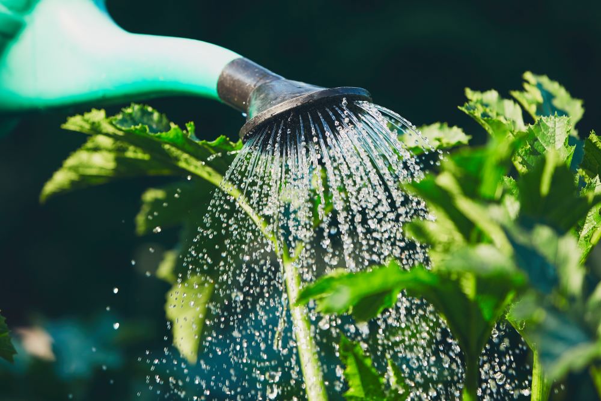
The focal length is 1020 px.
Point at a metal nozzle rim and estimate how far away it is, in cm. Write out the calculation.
Position in the image: (303, 103)
Endpoints: (240, 130), (366, 90)
Apparent span = sqrt((366 - 240)^2 + (130 - 90)^2) = 132 px
Physical span: about 8.6 cm
Distance from the camera = focal length * physical span / apparent span = 1020 * 8.6 / 132 = 66.5 cm
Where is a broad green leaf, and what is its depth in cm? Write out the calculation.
Position in the image: (441, 287)
Endpoints: (302, 290), (518, 288)
Apparent span = sqrt((518 - 302)^2 + (290 - 288)^2) = 216 px
Physical span: about 11.9 cm
Distance from the camera = focal length * physical span / apparent span = 1020 * 11.9 / 216 = 56.2 cm
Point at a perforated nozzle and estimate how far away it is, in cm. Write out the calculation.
Position in the image: (272, 94)
Endpoints: (217, 90), (371, 100)
Apparent span = sqrt((371 - 217)^2 + (100 - 90)^2) = 154 px
Physical span: about 10.6 cm
Distance from the camera = focal length * physical span / apparent span = 1020 * 10.6 / 154 = 70.2 cm
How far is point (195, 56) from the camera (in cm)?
78.7
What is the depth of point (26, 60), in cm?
87.0
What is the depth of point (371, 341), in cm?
99.1
